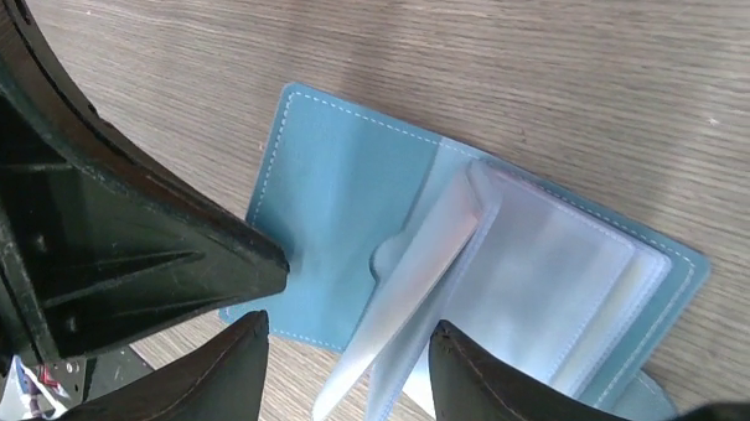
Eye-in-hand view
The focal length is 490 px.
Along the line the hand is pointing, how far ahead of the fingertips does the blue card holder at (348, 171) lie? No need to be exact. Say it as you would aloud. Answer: six centimetres
